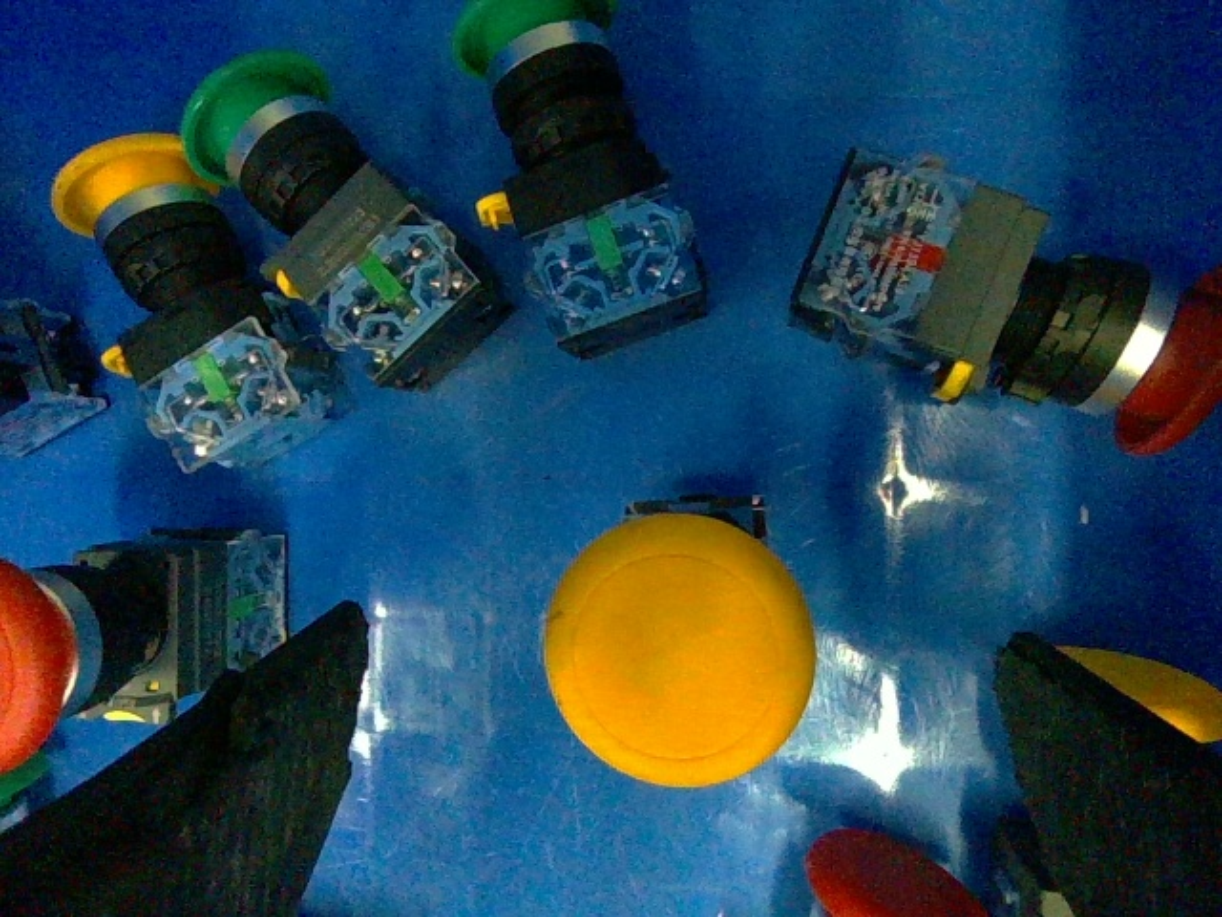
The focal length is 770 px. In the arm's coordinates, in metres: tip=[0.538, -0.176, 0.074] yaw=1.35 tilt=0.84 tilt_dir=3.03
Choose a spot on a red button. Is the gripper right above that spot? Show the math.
Red button: pixel (1165, 365)
Spot straight below the gripper: (677, 630)
Gap right in the image ≈ 0.083 m
Gap up in the image ≈ 0.047 m
Image right, in the arm's axes = (cos(yaw), sin(yaw)) = (cos(1.35), sin(1.35)) = (0.219, 0.976)
Image up, in the arm's axes = (-sin(yaw), cos(yaw)) = (-0.976, 0.219)
Move = gap right * image right + gap up * image up = 0.083 * (0.219, 0.976) + 0.047 * (-0.976, 0.219) = (-0.028, 0.091) m
Target = tip + move = (0.538, -0.176) + (-0.028, 0.091) = (0.510, -0.085) m
Length of the move = sqrt((-0.028)^2 + 0.091^2) = 0.095 m
Lined up (within 0.02 m)? 0.095 >= 0.02, so no
